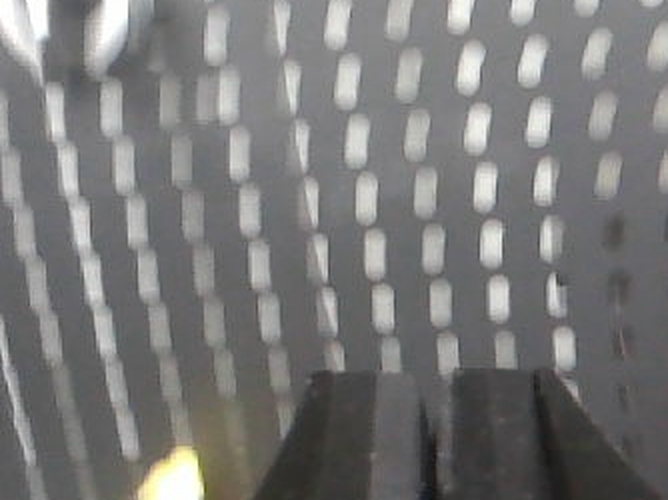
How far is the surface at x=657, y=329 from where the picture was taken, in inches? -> Approx. 10.3 inches
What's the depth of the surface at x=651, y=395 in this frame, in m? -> Approx. 0.268 metres
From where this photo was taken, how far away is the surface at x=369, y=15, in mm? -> Approx. 251 millimetres
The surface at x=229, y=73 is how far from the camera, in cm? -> Approx. 26.2 centimetres
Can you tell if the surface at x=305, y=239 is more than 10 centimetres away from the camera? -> Yes
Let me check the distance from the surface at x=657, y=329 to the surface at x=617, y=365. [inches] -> Approx. 0.6 inches
